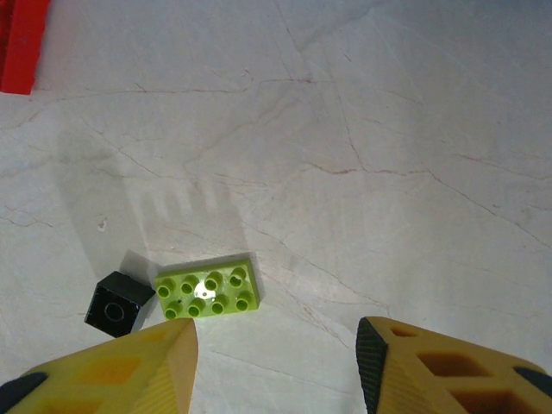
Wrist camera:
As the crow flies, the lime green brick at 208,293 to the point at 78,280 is 0.098m.
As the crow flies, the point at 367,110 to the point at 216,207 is 0.104m.
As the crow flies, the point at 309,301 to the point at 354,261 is 0.039m.
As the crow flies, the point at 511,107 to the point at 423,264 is 0.096m.
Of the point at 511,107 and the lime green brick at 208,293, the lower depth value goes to the point at 511,107.
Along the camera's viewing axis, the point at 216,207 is 0.210m out.
